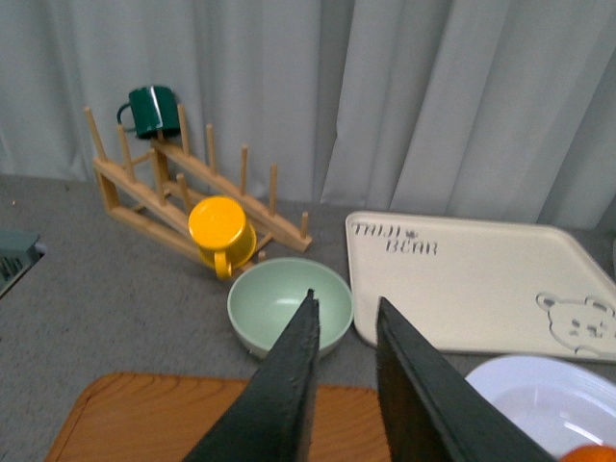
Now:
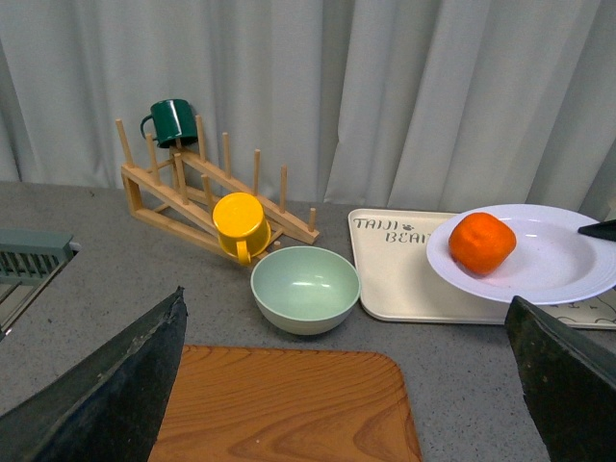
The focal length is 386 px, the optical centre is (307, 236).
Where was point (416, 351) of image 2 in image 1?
hidden
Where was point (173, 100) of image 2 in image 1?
[154, 87]
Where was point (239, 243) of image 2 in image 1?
[217, 255]
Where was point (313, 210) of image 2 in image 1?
[305, 215]
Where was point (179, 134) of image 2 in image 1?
[160, 125]
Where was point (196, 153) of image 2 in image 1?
[180, 146]
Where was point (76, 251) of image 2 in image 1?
[42, 254]
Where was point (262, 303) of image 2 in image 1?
[237, 328]
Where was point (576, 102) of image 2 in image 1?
[606, 100]
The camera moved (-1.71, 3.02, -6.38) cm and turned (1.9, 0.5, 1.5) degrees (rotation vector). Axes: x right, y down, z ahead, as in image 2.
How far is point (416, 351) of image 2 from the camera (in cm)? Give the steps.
Same point in image 1: hidden, so can't triangulate
Depth: about 46.4 cm
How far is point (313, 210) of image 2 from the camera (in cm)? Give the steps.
Same point in image 1: (305, 215)
Lens distortion: small
Without the rotation = (305, 215) rotated by (-1.9, -0.5, -1.5) degrees = (301, 228)
Parallax in y = 228 - 210 = 18 px
Pixels from centre = 228 - 236 = -8 px
Depth = (focal length * move down - pixels from centre * move ahead) / parallax = (386 * 3.02 - (-8) * (-6.38)) / 18 = (1165.72 - 51.04) / 18 = 1114.68 / 18 = 61.9 cm
